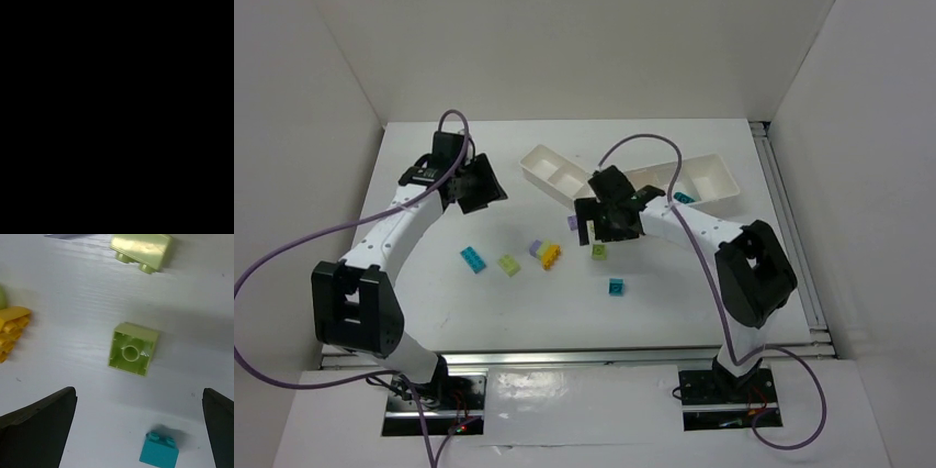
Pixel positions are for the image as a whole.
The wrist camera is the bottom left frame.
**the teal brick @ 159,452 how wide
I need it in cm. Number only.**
3.1

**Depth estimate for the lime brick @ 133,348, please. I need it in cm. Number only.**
17.1

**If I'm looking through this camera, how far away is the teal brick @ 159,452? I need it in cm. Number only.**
19.5

